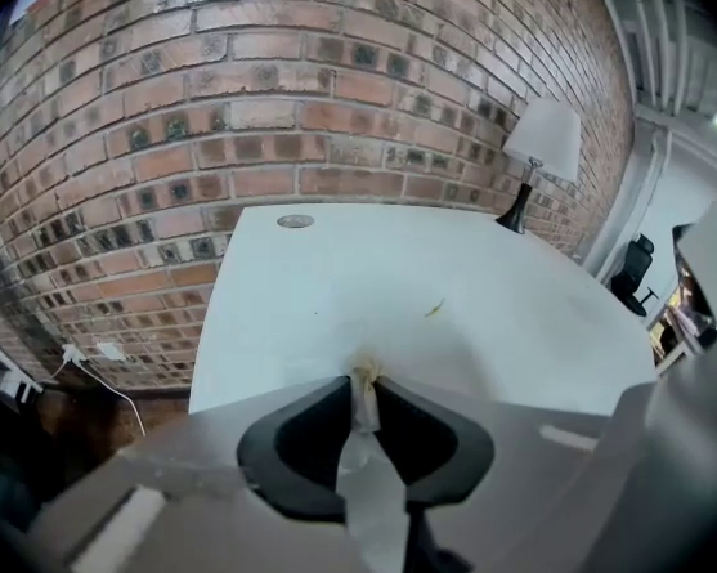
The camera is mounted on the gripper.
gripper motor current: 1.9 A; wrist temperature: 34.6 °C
**Question:** how far away is the white table at column 452, row 304 from the camera in this shot
**Answer:** 18.6 cm

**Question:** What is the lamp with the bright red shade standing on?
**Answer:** The lamp's shade is white, not red, and it is standing on the table.

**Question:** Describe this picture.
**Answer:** A gripper with dark jaws holds a small pale, translucent item over a white table with a lamp on it, in front of a brick wall.

**Question:** How far apart, point to point, are the surface at column 254, row 331 and the white table at column 452, row 304?
**Answer:** 18.1 cm

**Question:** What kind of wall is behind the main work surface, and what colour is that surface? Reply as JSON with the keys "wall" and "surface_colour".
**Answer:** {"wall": "brick", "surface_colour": "white"}

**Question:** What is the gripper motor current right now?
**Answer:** The gripper motor current is 1.9 A.

